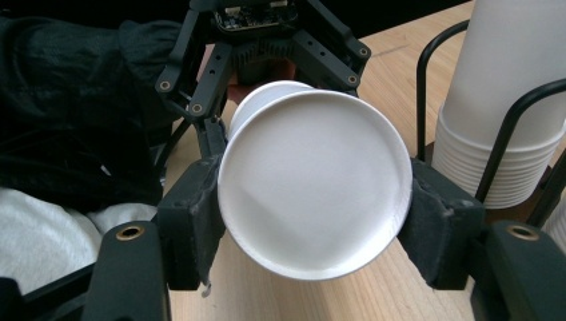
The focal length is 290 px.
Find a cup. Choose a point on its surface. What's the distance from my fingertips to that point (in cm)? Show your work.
Where the fingertips would meet: at (305, 177), depth ≈ 11.2 cm
Cup: at (315, 177), depth ≈ 8.3 cm
Forward = object depth - fingertip depth = 8.3 - 11.2 = -2.9 cm
Right of the fingertips ≈ 0.1 cm
Down from the fingertips ≈ -0.2 cm
Total distance = sqrt(forward^2 + right^2 + down^2) = sqrt((-2.9)^2 + 0.1^2 + (-0.2)^2) = 2.9 cm
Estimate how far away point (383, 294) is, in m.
0.21
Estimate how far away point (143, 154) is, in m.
0.36
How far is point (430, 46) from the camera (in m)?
0.20
